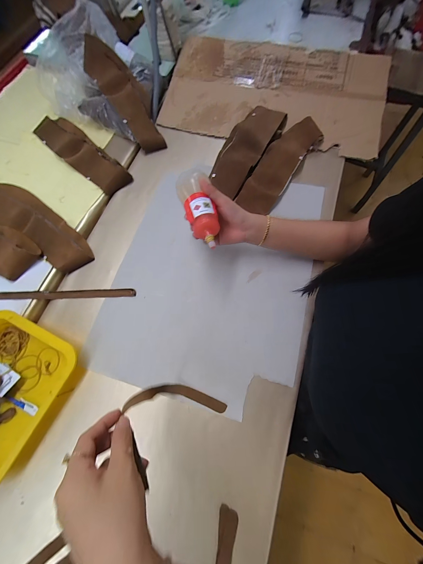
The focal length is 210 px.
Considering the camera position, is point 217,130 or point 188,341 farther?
point 217,130

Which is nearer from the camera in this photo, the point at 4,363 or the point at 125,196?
the point at 4,363

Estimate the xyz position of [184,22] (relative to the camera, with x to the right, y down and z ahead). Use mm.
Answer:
(-86, -816, 673)

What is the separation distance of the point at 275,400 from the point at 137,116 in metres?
0.72

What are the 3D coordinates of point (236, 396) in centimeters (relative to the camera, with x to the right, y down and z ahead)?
(4.4, 20.4, 38.2)

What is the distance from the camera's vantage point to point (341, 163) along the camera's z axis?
20.79 inches

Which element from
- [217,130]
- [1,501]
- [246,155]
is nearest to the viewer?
[1,501]

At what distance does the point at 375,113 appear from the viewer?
0.55m

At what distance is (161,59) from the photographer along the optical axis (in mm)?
646

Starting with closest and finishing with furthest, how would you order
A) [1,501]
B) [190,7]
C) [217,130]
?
[1,501] < [217,130] < [190,7]

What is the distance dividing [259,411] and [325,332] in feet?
0.61

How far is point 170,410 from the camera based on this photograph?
38.2 cm

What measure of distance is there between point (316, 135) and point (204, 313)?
1.701 feet

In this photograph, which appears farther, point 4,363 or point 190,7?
point 190,7

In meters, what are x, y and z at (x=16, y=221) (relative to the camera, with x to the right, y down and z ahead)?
(-0.448, -0.139, 0.491)

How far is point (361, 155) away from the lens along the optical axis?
532 mm

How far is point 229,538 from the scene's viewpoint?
323mm

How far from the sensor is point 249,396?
382 mm

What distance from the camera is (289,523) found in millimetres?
881

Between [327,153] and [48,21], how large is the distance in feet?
3.21

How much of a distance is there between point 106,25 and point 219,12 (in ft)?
1.36

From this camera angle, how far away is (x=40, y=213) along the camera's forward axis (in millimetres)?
493

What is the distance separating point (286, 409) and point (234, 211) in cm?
35.8
